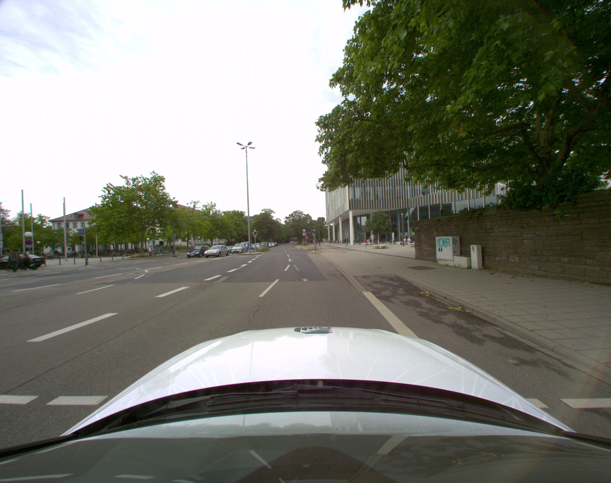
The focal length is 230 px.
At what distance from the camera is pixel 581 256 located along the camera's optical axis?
19.8 feet

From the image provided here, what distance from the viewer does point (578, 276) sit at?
6112 millimetres

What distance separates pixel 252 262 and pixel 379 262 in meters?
9.59

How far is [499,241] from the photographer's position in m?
8.38

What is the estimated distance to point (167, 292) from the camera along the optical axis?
710cm

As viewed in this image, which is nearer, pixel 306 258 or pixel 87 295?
pixel 87 295

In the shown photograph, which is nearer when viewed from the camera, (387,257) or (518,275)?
(518,275)

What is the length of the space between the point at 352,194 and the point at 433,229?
42.9m

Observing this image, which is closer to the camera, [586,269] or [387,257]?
[586,269]

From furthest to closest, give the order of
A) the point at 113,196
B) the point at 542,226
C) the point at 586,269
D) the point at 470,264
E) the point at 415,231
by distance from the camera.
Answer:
the point at 113,196
the point at 415,231
the point at 470,264
the point at 542,226
the point at 586,269

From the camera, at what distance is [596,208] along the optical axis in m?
5.71

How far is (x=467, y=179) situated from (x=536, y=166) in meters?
4.31

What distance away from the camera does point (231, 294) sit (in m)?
6.59

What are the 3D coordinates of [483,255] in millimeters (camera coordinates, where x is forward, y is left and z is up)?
(9092, -6914, -599)

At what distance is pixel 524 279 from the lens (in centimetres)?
657

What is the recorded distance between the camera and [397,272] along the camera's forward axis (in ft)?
31.8

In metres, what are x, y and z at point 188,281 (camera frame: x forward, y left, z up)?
(9.38, 4.98, -1.65)

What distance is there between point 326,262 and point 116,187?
3290 cm

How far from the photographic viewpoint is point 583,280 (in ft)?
19.6

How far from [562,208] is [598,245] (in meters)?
1.21

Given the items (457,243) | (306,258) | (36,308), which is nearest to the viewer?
(36,308)

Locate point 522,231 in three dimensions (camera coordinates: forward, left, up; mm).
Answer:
(7524, -7006, 298)

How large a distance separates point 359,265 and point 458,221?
5.16m
